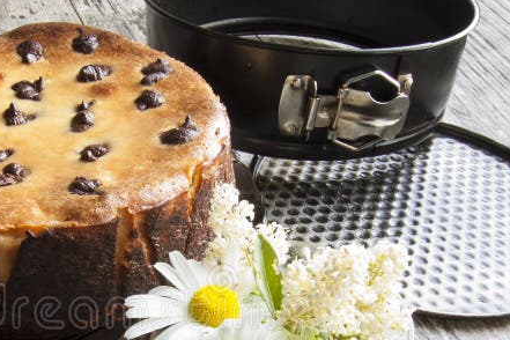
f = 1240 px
<question>how long is the metal clasp latch actually, not in the image
Reply in plain English.</question>
<answer>Best guess, 3.3 inches.</answer>
<question>how far is the baked cake seen at (x=26, y=176) from the perforated metal disc seen at (x=444, y=220) in real life
Reply in plain English.</question>
<answer>Roughly 11.9 inches.</answer>
<question>The metal clasp latch — depth? Reply in plain English.</question>
<answer>It's 31.3 inches away.</answer>
<question>Can you tell how far the baked cake is from the camera? Reply in plain English.</question>
<answer>The depth is 28.7 inches.</answer>
